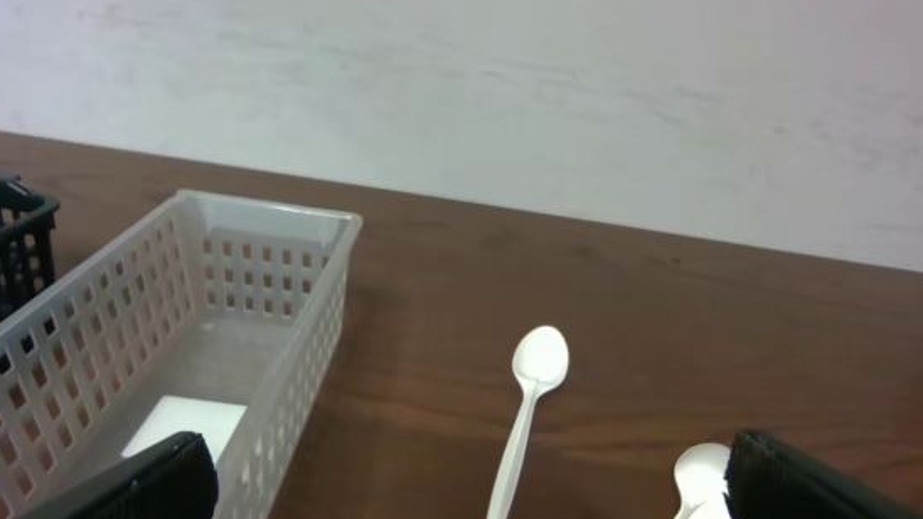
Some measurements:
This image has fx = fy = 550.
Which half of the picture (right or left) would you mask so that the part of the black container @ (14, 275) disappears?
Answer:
left
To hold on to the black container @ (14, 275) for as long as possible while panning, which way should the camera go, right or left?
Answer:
left
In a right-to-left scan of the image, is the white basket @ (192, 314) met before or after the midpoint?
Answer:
after
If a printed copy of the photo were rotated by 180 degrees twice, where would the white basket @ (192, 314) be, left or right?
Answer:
left
